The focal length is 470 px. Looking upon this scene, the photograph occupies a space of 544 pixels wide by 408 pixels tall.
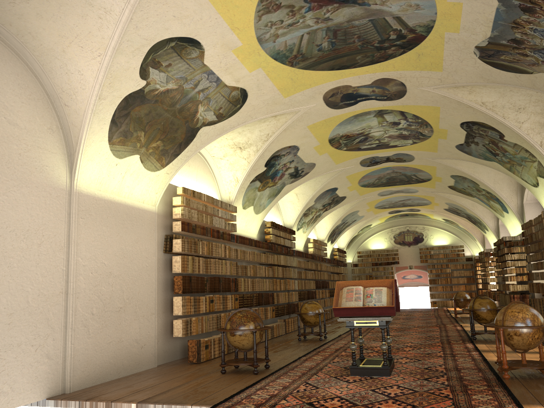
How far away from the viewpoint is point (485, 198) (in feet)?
77.2

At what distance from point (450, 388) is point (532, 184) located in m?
11.1

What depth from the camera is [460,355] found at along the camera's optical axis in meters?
12.0

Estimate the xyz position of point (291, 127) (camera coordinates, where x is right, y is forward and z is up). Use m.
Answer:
(0.63, 15.41, 2.80)

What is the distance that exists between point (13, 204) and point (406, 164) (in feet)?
58.2

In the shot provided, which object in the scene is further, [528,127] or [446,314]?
[446,314]

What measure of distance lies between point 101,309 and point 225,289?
5.43 meters

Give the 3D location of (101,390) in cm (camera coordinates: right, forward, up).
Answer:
(-339, 935, -351)

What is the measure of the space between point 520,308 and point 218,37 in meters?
8.14

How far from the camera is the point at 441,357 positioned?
463 inches

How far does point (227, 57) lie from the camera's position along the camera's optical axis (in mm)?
10597

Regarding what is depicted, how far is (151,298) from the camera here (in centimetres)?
1218

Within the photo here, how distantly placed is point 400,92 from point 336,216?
17.4 meters

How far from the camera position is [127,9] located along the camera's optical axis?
323 inches

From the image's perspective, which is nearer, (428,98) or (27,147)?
(27,147)

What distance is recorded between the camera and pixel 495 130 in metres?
14.7

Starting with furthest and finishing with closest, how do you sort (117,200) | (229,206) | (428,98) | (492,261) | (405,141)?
(492,261) → (405,141) → (229,206) → (428,98) → (117,200)

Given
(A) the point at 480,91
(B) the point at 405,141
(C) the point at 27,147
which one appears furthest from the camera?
(B) the point at 405,141

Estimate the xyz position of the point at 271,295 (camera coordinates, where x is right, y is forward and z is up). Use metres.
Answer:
(-0.03, 19.59, -3.42)

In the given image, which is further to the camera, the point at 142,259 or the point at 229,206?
the point at 229,206

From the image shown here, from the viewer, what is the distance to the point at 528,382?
28.2 feet

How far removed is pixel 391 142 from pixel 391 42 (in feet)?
26.8

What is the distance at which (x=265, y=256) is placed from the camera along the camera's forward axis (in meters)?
19.4
